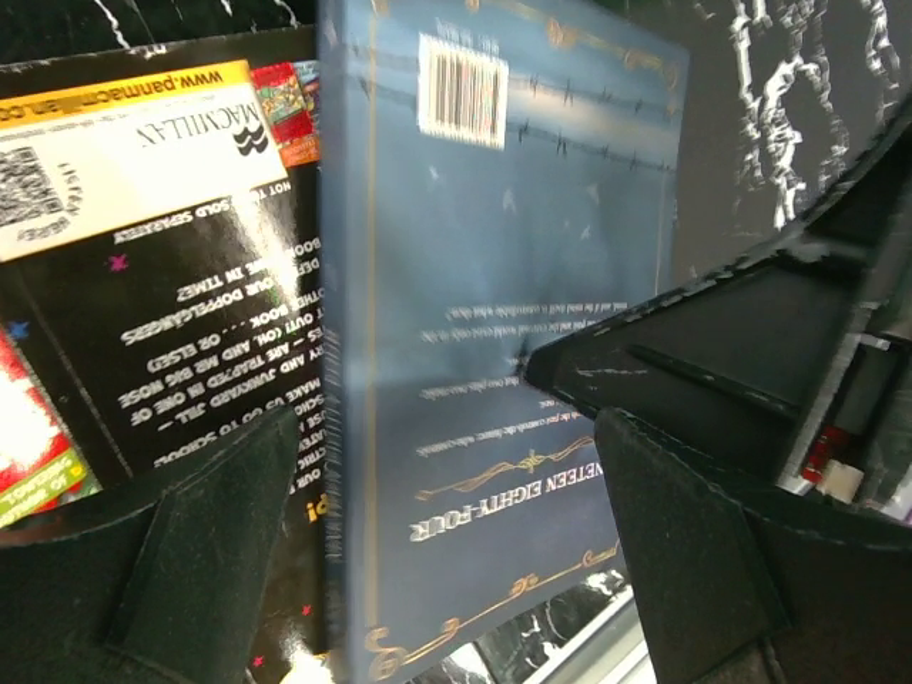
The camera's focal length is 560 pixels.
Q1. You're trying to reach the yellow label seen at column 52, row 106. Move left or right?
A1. Hmm, left.

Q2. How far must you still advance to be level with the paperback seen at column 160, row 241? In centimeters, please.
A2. Looks like 2.0 centimeters.

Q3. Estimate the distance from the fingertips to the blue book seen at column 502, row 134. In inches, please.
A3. I estimate 3.4 inches.

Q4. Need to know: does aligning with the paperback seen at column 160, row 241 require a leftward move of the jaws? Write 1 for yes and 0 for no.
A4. 1

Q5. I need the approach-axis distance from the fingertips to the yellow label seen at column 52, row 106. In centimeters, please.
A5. It's 3.0 centimeters.

